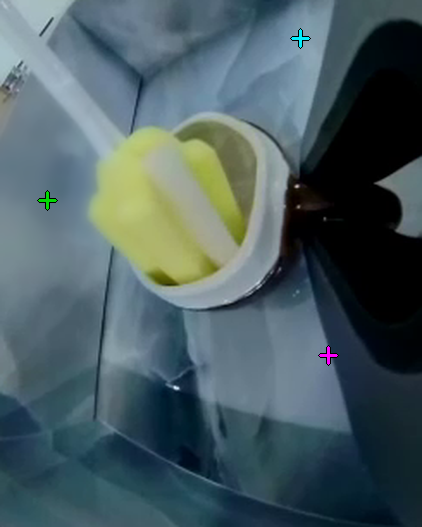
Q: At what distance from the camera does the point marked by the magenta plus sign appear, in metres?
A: 0.138 meters
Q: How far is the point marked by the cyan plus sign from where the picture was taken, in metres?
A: 0.160 meters
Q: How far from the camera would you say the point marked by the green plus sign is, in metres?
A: 0.182 meters
